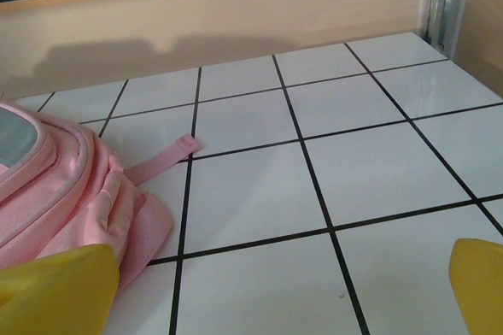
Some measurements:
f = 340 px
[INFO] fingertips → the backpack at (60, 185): 165 millimetres
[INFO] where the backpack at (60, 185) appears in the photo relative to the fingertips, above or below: above
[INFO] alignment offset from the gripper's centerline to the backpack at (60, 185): left: 128 millimetres, down: 41 millimetres
